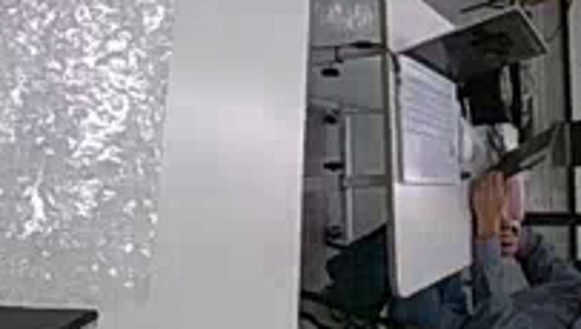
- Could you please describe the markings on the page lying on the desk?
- Rows of faint printed lines
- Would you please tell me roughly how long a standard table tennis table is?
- About 2.74 metres (9 feet)
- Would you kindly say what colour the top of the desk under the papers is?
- The desk top is white.
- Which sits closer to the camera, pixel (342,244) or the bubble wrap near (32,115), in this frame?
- The bubble wrap near (32,115), it seems.
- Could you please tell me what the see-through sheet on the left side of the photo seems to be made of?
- Clear plastic
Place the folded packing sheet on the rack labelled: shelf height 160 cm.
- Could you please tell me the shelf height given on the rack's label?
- 160 cm
